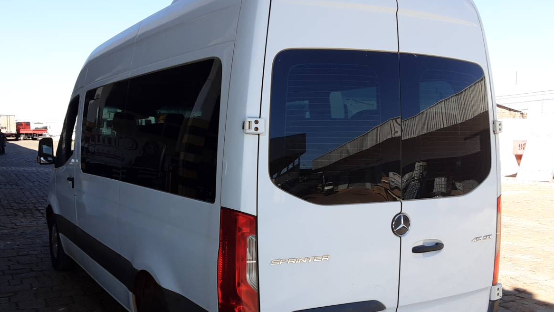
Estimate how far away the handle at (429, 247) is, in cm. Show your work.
Edge pixels: (411, 249), (444, 245)
True span ~ 17.2 cm
Span in the image = sqrt((444 - 411)**2 + (249 - 245)**2) = 33 px
Focal length ~ 550 px
Distance = focal length * true span / span in the image = 550 * 17.2 / 33 = 286.7 cm
